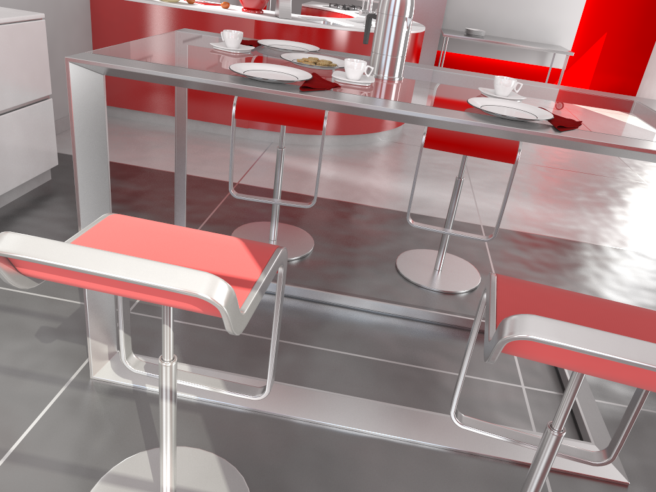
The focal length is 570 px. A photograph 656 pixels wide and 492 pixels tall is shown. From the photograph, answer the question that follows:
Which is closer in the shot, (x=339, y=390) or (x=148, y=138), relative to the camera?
(x=339, y=390)

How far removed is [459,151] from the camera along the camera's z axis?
2.34 metres

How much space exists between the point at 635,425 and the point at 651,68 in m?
7.02

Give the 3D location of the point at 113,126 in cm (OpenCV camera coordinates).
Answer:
(-159, -88, 420)

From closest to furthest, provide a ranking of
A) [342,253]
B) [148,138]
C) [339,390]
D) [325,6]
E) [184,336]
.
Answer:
[339,390] → [184,336] → [342,253] → [148,138] → [325,6]

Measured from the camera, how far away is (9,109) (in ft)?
8.85

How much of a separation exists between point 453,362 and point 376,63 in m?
1.14

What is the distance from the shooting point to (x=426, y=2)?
7309 mm

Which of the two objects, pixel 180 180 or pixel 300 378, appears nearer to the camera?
pixel 300 378

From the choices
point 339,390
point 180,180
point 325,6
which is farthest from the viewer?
point 325,6

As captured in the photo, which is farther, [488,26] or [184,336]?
[488,26]

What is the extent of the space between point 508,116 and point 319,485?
42.9 inches

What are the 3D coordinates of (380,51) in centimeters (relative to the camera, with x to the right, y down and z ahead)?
(15, -56, 163)

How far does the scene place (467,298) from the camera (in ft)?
8.51

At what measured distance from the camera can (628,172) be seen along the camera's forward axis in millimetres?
4865

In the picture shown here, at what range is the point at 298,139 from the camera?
172 inches

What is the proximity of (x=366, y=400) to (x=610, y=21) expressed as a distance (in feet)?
24.6

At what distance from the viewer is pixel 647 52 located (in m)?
7.54

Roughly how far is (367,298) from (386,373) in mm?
446

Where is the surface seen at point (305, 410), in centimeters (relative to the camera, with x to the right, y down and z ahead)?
(-7, 52, 179)

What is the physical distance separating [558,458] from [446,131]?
130 centimetres

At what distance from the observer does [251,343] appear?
6.88 ft

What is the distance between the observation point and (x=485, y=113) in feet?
4.63
